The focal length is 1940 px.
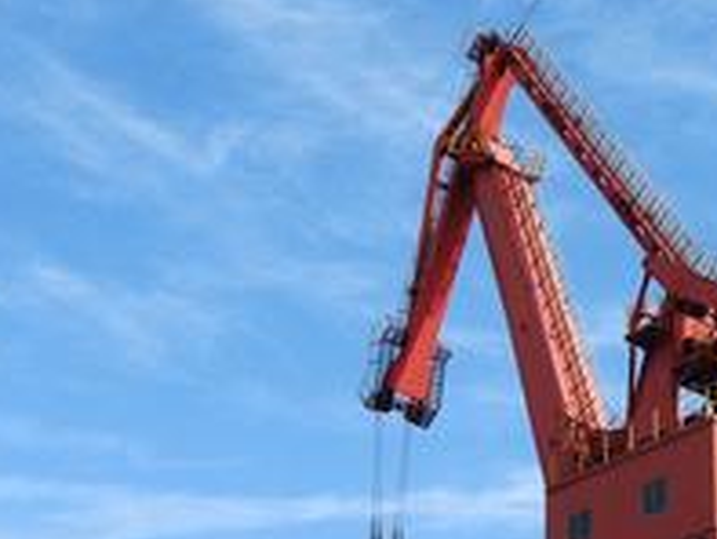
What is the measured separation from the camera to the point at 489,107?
54124mm

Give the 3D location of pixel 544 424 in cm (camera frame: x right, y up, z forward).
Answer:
(477, -398, 4952)

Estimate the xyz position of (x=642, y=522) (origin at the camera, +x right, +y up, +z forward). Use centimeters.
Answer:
(667, -595, 4508)

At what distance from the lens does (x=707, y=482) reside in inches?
1712

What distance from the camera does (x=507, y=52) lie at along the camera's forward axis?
2136 inches

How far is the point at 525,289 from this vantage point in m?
51.0

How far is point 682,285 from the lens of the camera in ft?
158

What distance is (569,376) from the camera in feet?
163

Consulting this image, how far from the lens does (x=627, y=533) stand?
4539cm

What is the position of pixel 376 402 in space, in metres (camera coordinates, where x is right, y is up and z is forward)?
(0.54, -3.75, 54.82)

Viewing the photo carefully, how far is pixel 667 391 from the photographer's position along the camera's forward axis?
4752 centimetres

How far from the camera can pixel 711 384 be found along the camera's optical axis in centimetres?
4701

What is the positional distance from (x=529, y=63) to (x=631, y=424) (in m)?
11.7
